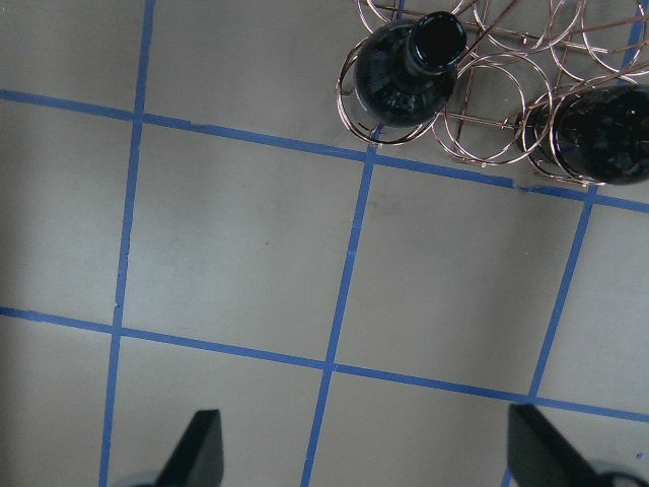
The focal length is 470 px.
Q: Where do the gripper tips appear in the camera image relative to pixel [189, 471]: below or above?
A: Above
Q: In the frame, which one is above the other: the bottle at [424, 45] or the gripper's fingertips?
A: The bottle at [424, 45]
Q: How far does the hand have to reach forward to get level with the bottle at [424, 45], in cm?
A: Around 8.4 cm
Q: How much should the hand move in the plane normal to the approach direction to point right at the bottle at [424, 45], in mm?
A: 36 mm right, 149 mm up
